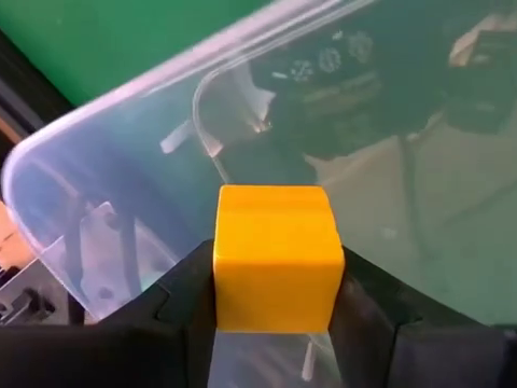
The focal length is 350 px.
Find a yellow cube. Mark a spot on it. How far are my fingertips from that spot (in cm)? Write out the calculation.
Where the fingertips would meet: at (270, 258), depth ≈ 11.0 cm
Yellow cube: at (277, 264), depth ≈ 8.1 cm
Ahead = object depth - fingertip depth = 8.1 - 11.0 = -2.9 cm
Right of the fingertips ≈ -0.1 cm
Down from the fingertips ≈ -0.4 cm
Distance = √(ahead² + right² + down²) = √((-2.9)² + (-0.1)² + (-0.4)²) = 2.9 cm
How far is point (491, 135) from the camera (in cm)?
11.7
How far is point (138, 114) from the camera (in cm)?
15.5
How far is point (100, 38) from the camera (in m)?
0.14
